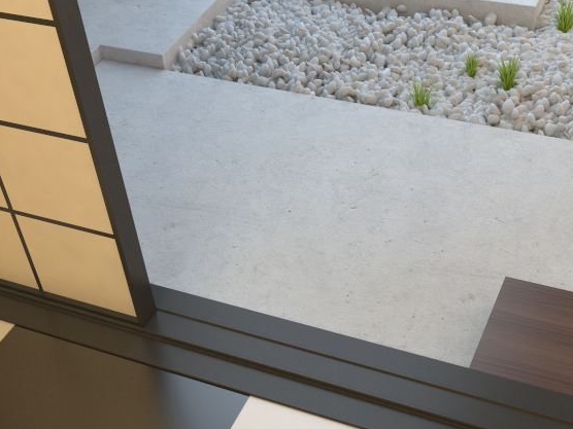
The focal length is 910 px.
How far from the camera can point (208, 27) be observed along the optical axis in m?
3.69

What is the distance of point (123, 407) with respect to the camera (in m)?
2.04

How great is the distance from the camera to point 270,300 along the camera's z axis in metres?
2.46

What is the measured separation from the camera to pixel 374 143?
2.99m

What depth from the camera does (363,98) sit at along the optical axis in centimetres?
320

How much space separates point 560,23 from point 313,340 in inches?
75.3

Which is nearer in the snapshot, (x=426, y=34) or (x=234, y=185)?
(x=234, y=185)

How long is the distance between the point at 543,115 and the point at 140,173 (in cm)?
134

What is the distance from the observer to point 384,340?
2.32 metres

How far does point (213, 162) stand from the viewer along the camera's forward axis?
2.98m

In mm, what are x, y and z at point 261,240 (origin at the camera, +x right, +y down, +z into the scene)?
(-74, 76, 2660)

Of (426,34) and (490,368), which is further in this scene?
(426,34)

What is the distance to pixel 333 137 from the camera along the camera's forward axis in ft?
9.94

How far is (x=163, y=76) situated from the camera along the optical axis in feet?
11.2

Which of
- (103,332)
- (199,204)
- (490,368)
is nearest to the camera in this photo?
(490,368)

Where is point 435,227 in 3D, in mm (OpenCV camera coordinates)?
(430, 40, 2641)

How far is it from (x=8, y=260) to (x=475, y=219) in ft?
4.28

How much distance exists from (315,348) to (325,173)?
2.88ft

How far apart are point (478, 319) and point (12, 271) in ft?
3.96

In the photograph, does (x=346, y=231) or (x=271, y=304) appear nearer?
(x=271, y=304)

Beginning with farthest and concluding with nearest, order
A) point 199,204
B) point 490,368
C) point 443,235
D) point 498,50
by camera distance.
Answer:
point 498,50 → point 199,204 → point 443,235 → point 490,368

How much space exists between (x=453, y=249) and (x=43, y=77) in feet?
4.11

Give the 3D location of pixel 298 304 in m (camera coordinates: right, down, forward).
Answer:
(0.03, 0.24, 2.44)
